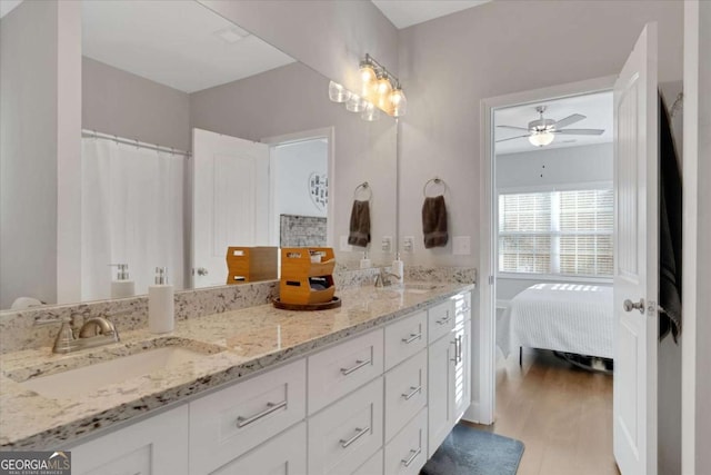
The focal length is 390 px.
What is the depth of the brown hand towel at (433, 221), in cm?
262.9
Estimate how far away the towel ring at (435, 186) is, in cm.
269.1
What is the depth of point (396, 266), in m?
2.494
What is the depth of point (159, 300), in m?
1.136
